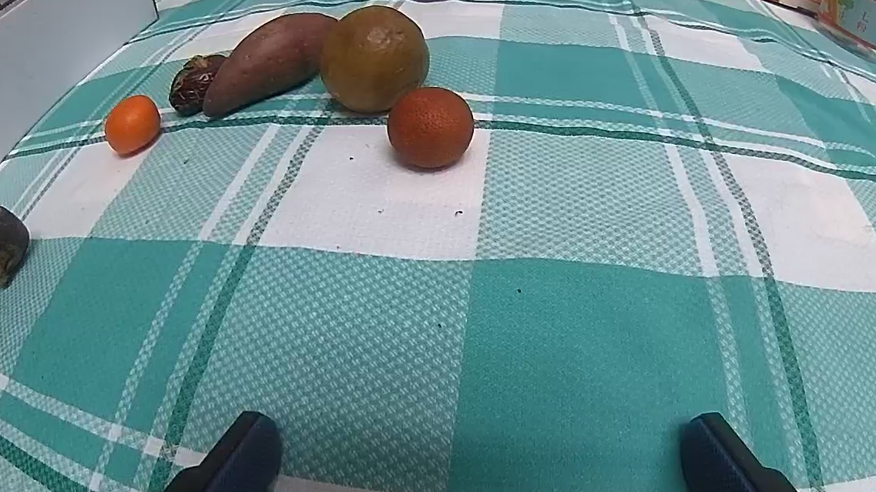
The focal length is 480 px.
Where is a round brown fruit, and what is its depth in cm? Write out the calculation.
Position in the image: (431, 125)
Edges: (387, 128), (473, 128)
Apparent span = 473 - 387 = 86 px
Physical span ~ 3.1 cm
Depth = focal length * physical span / apparent span = 480 * 3.1 / 86 = 17.3 cm
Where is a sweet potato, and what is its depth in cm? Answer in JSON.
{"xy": [280, 51], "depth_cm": 19.9}
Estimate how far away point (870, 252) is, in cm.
15.2
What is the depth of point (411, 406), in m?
0.12
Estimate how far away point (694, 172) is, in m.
0.18
